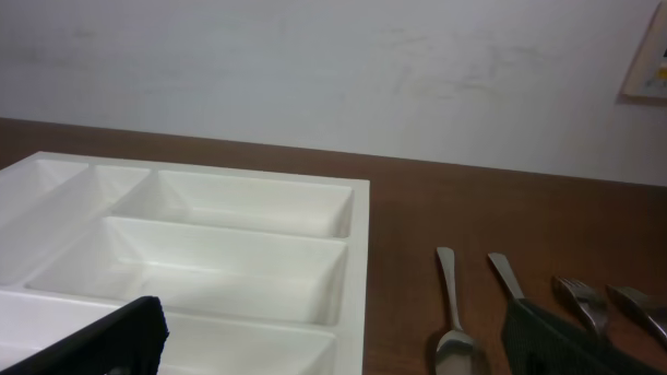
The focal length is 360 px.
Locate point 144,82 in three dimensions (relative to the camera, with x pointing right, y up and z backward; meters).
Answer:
(-0.337, 0.187, -0.622)

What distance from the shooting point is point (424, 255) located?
1.288 ft

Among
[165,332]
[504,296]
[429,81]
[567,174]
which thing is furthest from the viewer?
[567,174]

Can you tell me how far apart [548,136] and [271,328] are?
0.539 meters

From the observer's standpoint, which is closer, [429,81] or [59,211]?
[59,211]

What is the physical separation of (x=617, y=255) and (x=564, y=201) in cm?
12.2

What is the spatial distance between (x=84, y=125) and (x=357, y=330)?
69.8 centimetres

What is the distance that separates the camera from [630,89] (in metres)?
0.510

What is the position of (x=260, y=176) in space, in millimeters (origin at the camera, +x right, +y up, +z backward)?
(-89, 13, -429)

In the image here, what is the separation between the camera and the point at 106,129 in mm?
665

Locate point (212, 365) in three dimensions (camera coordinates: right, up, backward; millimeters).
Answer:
(-88, -129, -256)

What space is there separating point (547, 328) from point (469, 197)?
462mm

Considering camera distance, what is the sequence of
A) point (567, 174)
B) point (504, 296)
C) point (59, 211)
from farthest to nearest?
point (567, 174) > point (59, 211) > point (504, 296)

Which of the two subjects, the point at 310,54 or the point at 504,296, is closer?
the point at 504,296

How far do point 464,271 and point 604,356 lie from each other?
0.327m

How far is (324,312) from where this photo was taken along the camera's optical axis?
31.2 centimetres

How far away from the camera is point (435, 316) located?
31.7 centimetres

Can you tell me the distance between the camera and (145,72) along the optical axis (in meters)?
0.613

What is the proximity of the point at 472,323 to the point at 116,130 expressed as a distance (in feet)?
2.224

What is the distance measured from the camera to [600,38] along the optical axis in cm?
49.4

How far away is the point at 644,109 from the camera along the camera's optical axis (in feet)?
1.733

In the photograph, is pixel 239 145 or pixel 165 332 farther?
pixel 239 145

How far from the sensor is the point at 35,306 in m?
0.253
